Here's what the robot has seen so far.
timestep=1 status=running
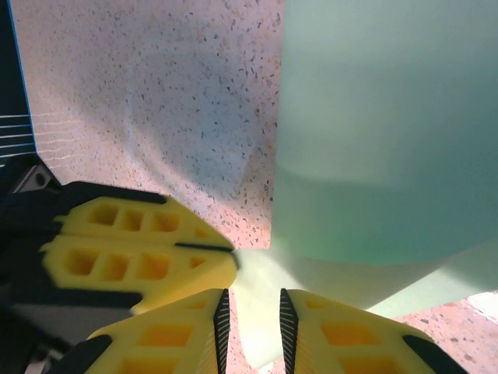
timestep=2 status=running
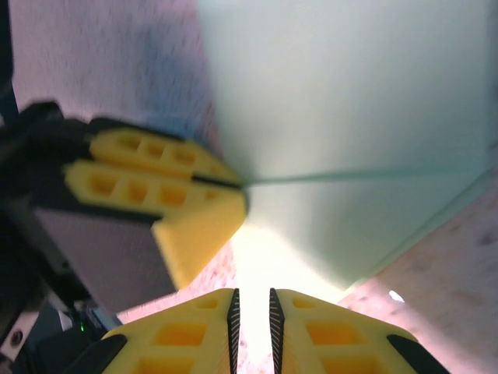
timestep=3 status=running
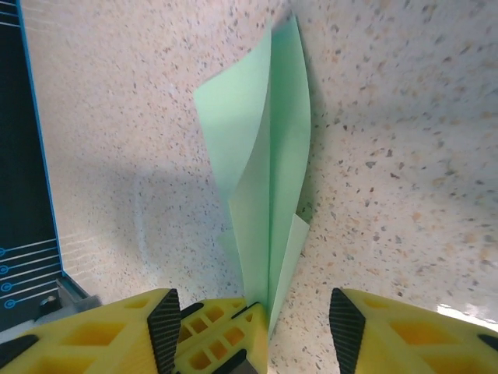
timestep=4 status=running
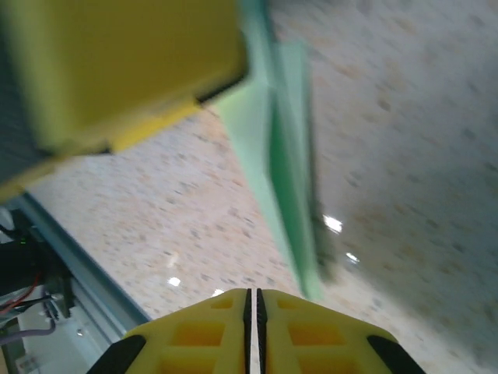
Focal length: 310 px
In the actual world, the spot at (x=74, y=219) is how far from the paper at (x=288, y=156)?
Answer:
10.1 inches
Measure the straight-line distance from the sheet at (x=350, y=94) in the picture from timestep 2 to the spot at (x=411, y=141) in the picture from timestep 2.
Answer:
0.9 inches
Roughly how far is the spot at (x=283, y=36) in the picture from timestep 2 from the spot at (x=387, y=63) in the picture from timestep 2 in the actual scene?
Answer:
1.5 inches
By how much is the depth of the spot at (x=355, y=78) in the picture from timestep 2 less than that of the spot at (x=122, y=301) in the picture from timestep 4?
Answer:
6.8 inches
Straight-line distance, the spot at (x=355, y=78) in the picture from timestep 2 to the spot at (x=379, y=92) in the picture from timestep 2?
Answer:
0.3 inches
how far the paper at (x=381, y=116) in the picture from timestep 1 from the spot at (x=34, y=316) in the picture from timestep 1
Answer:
5.0 inches
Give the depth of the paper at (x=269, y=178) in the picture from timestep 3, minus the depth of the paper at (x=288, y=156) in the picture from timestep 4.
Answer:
2.9 inches
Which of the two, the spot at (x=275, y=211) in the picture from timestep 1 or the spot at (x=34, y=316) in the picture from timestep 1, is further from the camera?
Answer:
The spot at (x=275, y=211) in the picture from timestep 1
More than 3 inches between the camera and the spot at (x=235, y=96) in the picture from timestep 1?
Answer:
Yes
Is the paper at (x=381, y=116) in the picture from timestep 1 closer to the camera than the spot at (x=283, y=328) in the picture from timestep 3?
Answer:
Yes
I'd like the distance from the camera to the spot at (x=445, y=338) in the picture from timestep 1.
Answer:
4.3 inches
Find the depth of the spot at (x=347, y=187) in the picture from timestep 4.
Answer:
3.9 inches
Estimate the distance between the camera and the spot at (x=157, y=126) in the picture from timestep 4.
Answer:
4.7 inches
